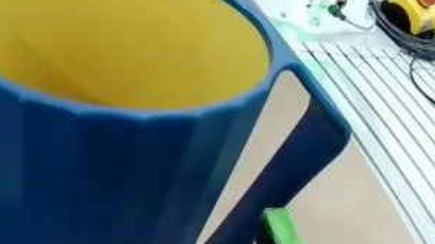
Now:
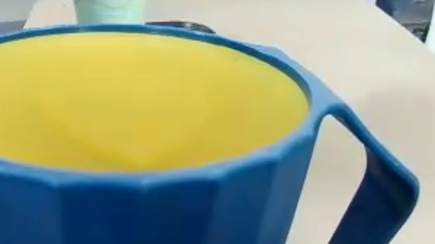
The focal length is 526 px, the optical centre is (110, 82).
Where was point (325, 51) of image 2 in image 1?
out of view
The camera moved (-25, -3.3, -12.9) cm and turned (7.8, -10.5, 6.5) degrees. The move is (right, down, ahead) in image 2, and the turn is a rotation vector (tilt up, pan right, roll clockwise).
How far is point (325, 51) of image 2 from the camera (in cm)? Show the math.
Match in image 1: out of view, so can't triangulate
Depth by eye ~ 66.3 cm
